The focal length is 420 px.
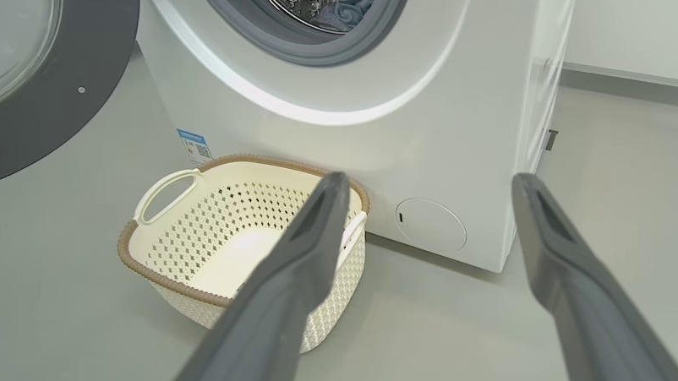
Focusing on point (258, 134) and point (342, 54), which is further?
point (258, 134)

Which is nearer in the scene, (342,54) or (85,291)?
(342,54)

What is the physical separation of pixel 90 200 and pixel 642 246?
1065 mm

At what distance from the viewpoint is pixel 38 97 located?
55.4cm

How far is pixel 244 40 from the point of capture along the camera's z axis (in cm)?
60.8

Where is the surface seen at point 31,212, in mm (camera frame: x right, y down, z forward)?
(-607, 43, 932)

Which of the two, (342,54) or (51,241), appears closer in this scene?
(342,54)

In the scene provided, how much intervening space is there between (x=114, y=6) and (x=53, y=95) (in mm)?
137

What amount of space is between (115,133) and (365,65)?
0.863 m

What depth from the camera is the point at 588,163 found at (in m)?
0.823

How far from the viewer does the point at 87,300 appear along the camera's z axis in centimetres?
72.8

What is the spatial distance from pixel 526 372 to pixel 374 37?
47.3 centimetres

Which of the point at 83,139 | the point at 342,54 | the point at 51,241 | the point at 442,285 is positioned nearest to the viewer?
the point at 342,54

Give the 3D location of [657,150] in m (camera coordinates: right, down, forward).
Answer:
(0.713, -0.089, 0.817)

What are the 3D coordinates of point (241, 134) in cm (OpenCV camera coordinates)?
(-15.5, -9.2, 71.0)

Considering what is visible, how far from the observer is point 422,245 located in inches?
25.87

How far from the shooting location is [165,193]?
91.4 cm

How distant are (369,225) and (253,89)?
276 mm

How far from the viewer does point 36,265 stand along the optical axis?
0.807m

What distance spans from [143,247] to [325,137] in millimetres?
292

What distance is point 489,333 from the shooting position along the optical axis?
57.1 centimetres

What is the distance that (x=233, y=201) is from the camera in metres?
0.741

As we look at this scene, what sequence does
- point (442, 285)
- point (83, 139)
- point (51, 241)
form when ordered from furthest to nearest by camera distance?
point (83, 139) → point (51, 241) → point (442, 285)
